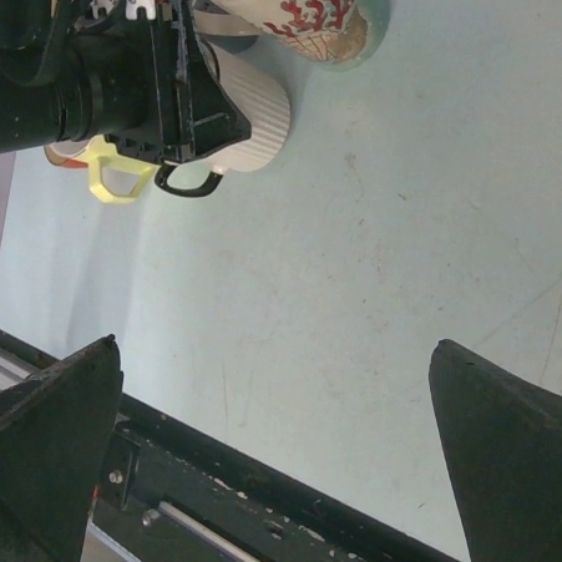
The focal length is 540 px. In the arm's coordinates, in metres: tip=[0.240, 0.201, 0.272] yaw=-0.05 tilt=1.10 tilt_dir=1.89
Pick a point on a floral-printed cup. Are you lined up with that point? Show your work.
Floral-printed cup: at (328, 23)
Going straight down, the gripper lands at: (497, 340)
Offset right in the picture ≈ -0.086 m
Offset up in the picture ≈ 0.217 m
Picture right, in the arm's axes = (cos(yaw), sin(yaw)) = (cos(-0.05), sin(-0.05)) = (0.999, -0.050)
Picture up, in the arm's axes = (-sin(yaw), cos(yaw)) = (0.050, 0.999)
Move = offset right · picture right + offset up · picture up = -0.086 · (0.999, -0.050) + 0.217 · (0.050, 0.999) = (-0.075, 0.221) m
New position = tip + move = (0.240, 0.201) + (-0.075, 0.221) = (0.165, 0.422) m
Distance to move = √((-0.075)² + 0.221²) = 0.233 m
Lined up (within 0.02 m)? 0.233 ≥ 0.02, so no
